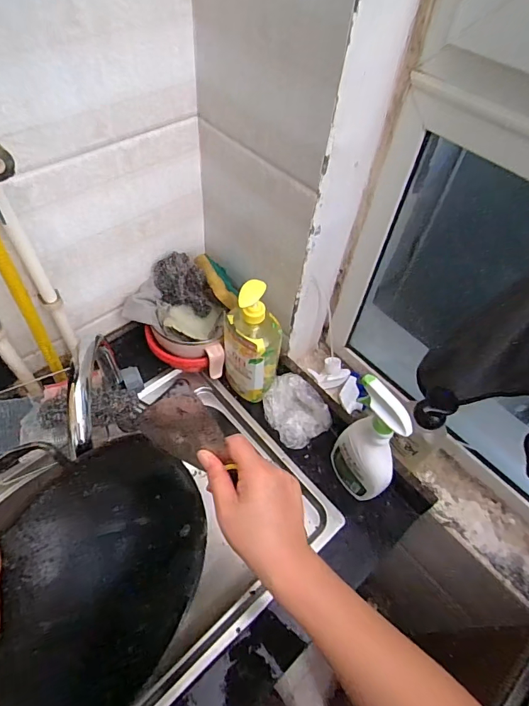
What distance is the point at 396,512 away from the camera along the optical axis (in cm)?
70.5

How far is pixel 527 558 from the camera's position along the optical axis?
26.78 inches

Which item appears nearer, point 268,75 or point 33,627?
point 33,627

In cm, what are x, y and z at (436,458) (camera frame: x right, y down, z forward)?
(30.8, 18.8, 76.7)

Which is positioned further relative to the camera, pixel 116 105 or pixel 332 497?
pixel 332 497

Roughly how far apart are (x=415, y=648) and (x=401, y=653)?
0.067 feet

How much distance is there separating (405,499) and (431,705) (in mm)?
408

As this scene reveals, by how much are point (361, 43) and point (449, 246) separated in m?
0.369

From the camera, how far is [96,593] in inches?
17.25

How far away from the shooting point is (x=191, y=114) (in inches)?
23.92

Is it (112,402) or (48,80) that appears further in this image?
(112,402)

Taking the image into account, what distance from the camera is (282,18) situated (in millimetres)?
431

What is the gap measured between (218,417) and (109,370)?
0.268 metres

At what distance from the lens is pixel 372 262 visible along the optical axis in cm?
66.7

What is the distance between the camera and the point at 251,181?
61.3 cm

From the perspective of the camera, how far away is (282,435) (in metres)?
0.765

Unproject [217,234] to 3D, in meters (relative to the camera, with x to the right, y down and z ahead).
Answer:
(-0.090, -0.222, 0.769)

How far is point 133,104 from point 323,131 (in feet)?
0.875

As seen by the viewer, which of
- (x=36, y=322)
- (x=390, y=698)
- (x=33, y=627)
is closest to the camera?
(x=390, y=698)

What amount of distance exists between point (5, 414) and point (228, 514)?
409 millimetres

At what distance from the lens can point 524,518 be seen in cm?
70.5

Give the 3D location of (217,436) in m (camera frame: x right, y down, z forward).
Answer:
(-0.044, 0.076, 0.387)

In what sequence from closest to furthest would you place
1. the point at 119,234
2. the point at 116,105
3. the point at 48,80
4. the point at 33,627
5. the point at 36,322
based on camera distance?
the point at 33,627 < the point at 48,80 < the point at 116,105 < the point at 36,322 < the point at 119,234
